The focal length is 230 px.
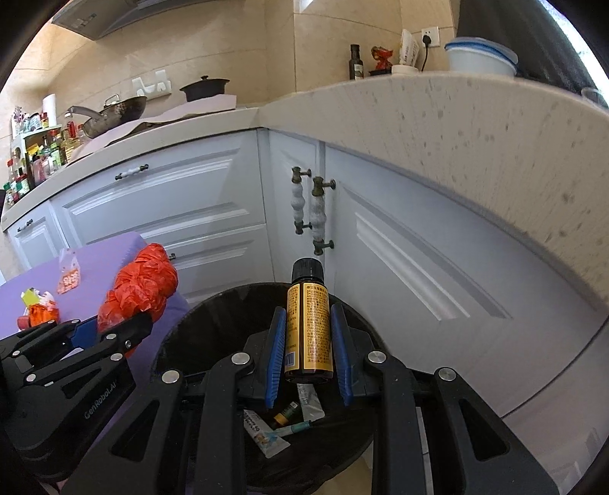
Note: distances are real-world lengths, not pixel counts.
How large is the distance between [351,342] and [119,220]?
79.1cm

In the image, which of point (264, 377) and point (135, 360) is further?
point (135, 360)

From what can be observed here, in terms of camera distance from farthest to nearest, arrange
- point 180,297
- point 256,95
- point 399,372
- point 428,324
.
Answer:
point 256,95
point 180,297
point 428,324
point 399,372

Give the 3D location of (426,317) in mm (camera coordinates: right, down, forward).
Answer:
(100, 52, 174)

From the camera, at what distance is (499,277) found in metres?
0.10

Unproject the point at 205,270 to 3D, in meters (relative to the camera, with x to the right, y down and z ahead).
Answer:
(-0.365, 0.054, 0.777)

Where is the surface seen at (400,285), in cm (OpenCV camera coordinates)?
(8.6, 2.7, 20.4)

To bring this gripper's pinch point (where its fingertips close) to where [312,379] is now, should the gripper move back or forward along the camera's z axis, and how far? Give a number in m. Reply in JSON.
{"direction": "back", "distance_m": 0.027}

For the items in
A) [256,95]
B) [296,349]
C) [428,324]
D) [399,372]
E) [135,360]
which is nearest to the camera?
[399,372]

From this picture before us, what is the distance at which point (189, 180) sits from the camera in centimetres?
59.7

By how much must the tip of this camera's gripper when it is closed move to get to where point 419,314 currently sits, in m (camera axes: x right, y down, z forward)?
(0.097, 0.015, 0.055)

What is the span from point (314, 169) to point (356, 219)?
0.12 m

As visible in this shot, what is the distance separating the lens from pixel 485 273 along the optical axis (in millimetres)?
111

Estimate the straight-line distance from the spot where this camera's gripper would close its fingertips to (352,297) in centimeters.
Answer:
19.8

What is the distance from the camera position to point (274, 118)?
0.40m

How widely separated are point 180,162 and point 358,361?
68.4cm

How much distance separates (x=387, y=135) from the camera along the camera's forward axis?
12.6 cm

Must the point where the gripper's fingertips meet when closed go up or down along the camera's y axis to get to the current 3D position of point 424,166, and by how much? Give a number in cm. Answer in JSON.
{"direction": "up", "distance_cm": 8.4}

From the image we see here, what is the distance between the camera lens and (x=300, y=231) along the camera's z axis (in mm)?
394

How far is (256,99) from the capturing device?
3.174 ft

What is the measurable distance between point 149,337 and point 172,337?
0.08 meters

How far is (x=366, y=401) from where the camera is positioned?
0.06 metres

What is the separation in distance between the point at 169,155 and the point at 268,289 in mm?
513

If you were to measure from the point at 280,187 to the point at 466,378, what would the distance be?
57.7cm

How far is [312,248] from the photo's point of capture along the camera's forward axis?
43.3 cm

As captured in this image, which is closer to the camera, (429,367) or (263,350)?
(263,350)
